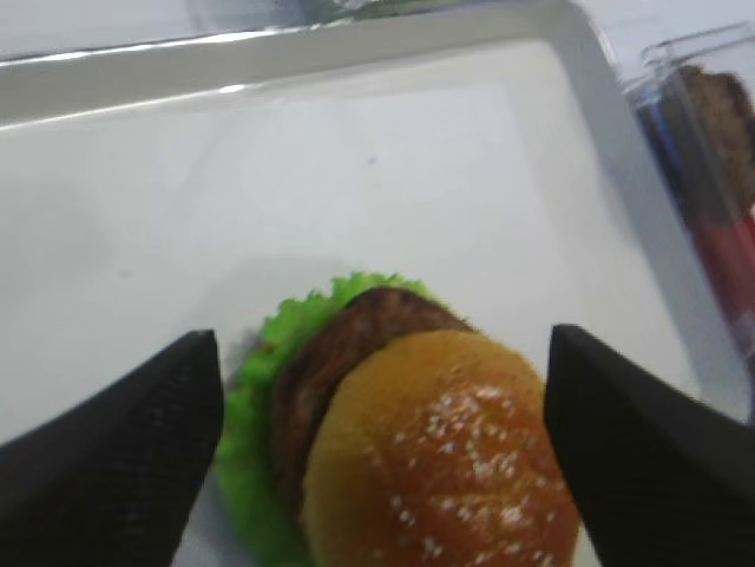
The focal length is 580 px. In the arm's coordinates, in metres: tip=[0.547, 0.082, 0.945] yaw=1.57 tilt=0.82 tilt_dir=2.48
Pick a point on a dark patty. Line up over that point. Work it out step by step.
Dark patty: at (342, 343)
Where the gripper would land: (254, 393)
Error right in the picture ≈ 0.021 m
Error up in the picture ≈ 0.014 m
Picture right, in the arm's axes = (cos(yaw), sin(yaw)) = (cos(1.57), sin(1.57)) = (0.001, 1.000)
Picture up, in the arm's axes = (-sin(yaw), cos(yaw)) = (-1.000, 0.001)
Move = error right × picture right + error up × picture up = 0.021 × (0.001, 1.000) + 0.014 × (-1.000, 0.001) = (-0.014, 0.021) m
Goal = tip + move = (0.547, 0.082) + (-0.014, 0.021) = (0.533, 0.103) m
Length of the move = √((-0.014)² + 0.021²) = 0.025 m
Lined up before the move (within 0.02 m)? 0.025 ≥ 0.02, so no
